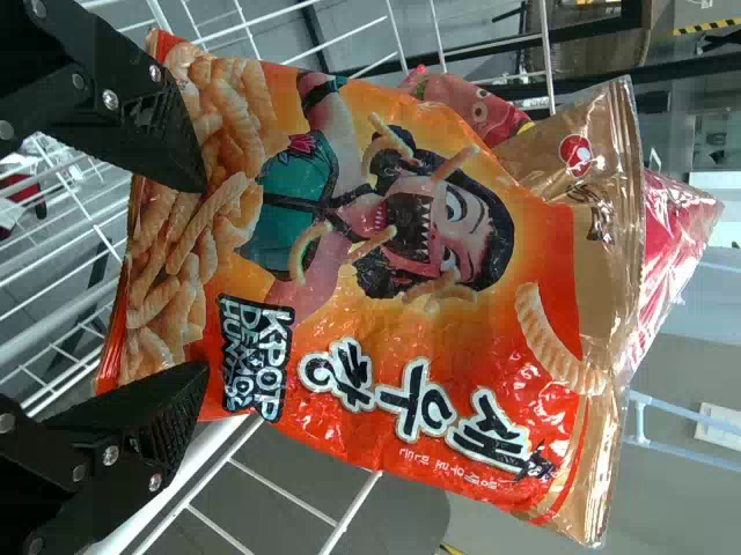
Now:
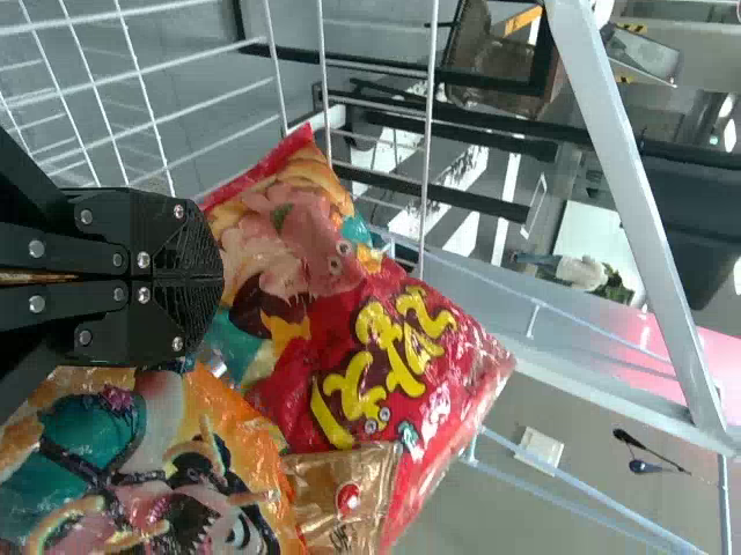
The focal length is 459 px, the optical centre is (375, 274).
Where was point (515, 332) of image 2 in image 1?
hidden
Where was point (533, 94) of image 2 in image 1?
[630, 25]
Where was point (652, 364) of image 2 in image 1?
out of view
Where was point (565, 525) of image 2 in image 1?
out of view
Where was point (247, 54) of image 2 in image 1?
hidden
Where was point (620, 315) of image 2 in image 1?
out of view
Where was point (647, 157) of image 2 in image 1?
out of view
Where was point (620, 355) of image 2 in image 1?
out of view
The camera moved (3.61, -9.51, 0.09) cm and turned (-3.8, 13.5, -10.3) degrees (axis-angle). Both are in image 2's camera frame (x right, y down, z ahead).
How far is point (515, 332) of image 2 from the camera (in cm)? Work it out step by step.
Same point in image 1: hidden, so can't triangulate
Depth by eye ≈ 162.7 cm
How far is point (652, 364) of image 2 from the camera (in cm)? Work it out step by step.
Same point in image 1: out of view, so can't triangulate
Depth by eye ≈ 150.0 cm
